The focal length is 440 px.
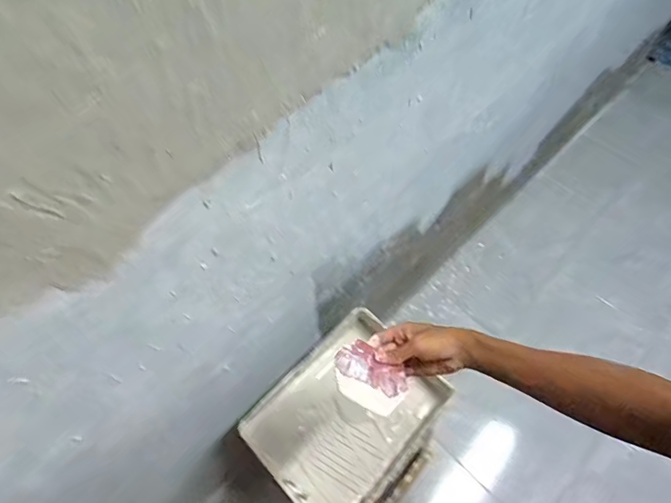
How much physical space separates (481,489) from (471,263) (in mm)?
702

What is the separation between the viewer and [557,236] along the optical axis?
1.64 m

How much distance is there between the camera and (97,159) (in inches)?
14.70

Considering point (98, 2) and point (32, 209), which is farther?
point (32, 209)

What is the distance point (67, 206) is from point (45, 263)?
6.3 centimetres

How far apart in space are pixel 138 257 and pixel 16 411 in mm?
214

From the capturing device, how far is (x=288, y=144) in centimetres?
53.1

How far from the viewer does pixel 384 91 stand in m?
0.58

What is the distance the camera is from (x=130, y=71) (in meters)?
0.34

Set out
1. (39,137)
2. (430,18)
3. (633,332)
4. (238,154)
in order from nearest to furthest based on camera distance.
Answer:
(39,137)
(238,154)
(430,18)
(633,332)

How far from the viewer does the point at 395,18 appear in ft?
1.67

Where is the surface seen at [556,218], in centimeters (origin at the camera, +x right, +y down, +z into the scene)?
(85.3, -12.9, 162.9)

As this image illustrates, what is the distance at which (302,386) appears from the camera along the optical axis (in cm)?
92.2

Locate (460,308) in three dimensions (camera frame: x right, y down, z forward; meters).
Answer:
(0.438, 0.194, 1.519)

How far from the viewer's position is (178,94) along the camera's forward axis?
1.252 feet

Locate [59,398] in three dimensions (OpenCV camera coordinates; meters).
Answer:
(-0.319, 0.170, 0.545)

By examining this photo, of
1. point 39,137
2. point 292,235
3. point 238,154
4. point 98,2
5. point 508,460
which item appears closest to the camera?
point 98,2

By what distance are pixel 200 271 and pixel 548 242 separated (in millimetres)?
1427

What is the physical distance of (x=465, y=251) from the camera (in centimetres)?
155.6

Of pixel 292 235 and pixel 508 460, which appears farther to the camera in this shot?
pixel 508 460

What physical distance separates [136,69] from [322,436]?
2.484 ft

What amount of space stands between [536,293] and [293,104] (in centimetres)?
132.8

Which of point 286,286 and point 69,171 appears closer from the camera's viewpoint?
point 69,171
